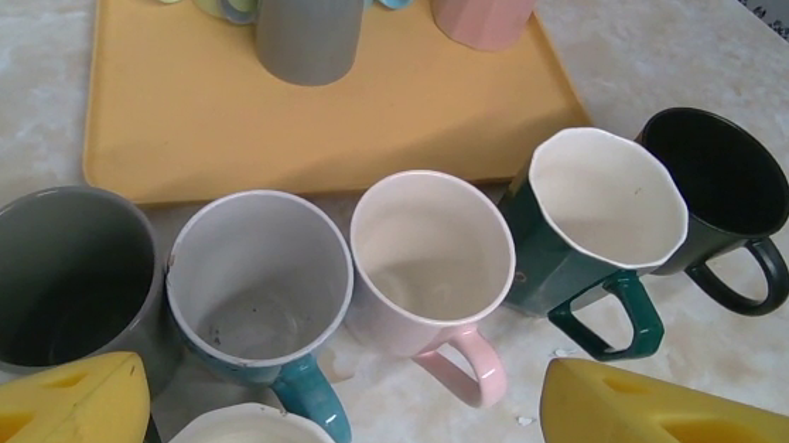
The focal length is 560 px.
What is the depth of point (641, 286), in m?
0.270
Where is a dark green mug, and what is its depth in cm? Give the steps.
Position in the image: (594, 211)
Opposite edges: (566, 333), (612, 135)
Size in pixels = sqrt((612 - 566)^2 + (333 - 135)^2) = 203 px
Physical size: about 11.4 cm
Distance = focal length * physical size / size in pixels = 560 * 11.4 / 203 = 31.4 cm
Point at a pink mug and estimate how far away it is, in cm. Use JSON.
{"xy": [484, 2], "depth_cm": 44.5}
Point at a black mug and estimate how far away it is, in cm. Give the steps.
Position in the image: (733, 183)
Opposite edges: (707, 112), (733, 310)
Size in pixels = sqrt((733 - 707)^2 + (310 - 112)^2) = 200 px
Physical size: about 12.0 cm
Distance = focal length * physical size / size in pixels = 560 * 12.0 / 200 = 33.6 cm
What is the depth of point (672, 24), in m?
0.550
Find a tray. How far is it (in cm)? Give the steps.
Position in the image: (188, 119)
Opposite edges: (92, 66), (582, 109)
Size in pixels = sqrt((582 - 92)^2 + (109 - 66)^2) = 492 px
Physical size: about 38.7 cm
Distance = focal length * physical size / size in pixels = 560 * 38.7 / 492 = 44.0 cm
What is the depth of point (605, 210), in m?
0.327
